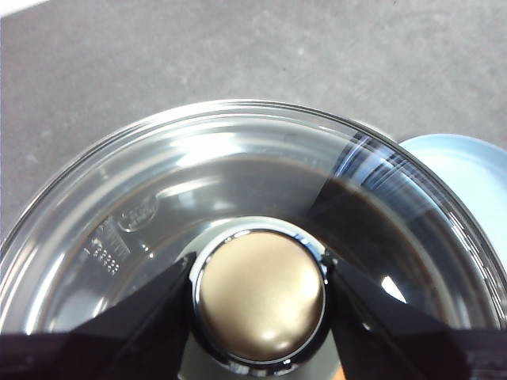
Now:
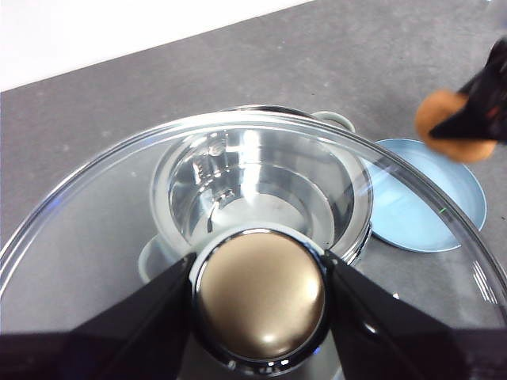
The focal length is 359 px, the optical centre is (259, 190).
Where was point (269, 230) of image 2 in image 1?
moved
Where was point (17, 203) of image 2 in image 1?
out of view
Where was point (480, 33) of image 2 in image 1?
out of view
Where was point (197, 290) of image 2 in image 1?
moved
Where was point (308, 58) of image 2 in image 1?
[267, 12]
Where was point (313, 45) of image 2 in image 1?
out of view
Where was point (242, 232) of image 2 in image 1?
moved
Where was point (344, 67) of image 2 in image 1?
[320, 22]
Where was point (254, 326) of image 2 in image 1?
moved
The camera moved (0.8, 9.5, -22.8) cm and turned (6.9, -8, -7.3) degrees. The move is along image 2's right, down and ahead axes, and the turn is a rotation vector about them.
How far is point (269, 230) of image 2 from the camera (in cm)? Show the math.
Same point in image 1: it moved, so can't triangulate
Depth ≈ 11.1 cm
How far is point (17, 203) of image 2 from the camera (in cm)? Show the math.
Same point in image 1: out of view, so can't triangulate
Depth ≈ 53.4 cm
